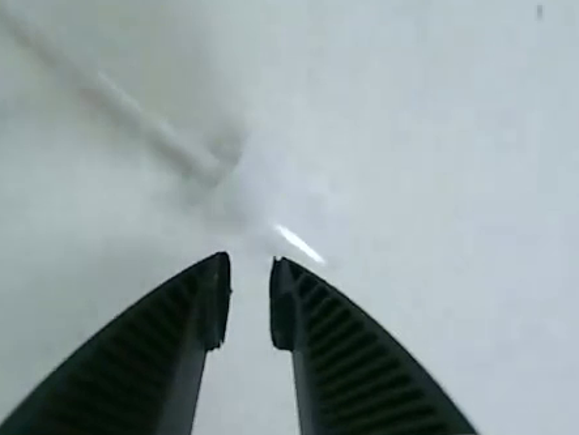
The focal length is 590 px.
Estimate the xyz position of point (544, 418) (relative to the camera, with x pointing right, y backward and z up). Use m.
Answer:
(0.087, -0.204, -0.069)

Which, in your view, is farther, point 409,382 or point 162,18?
point 162,18

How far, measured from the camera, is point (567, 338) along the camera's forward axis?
0.191 metres

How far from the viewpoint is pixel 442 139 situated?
0.161 metres

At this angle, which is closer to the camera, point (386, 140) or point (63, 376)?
point (63, 376)

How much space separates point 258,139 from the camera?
160mm

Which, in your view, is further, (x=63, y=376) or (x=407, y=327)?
(x=407, y=327)

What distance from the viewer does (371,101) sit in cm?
15.7

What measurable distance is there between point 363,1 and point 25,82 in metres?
0.088

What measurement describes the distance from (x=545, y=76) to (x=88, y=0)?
118mm

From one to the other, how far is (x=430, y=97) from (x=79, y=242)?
0.104 metres

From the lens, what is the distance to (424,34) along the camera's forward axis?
150 millimetres

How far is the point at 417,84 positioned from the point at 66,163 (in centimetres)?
9.6

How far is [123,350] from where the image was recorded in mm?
103

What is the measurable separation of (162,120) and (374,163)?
59mm

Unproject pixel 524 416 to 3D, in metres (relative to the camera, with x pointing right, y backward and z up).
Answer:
(0.080, -0.204, -0.068)

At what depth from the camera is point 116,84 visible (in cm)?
15.1

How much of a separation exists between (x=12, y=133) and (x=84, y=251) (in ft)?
0.121

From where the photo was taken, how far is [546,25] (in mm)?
152

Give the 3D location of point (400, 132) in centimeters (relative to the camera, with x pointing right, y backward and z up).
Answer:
(3.0, -16.0, 2.3)

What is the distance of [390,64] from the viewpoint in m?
0.153
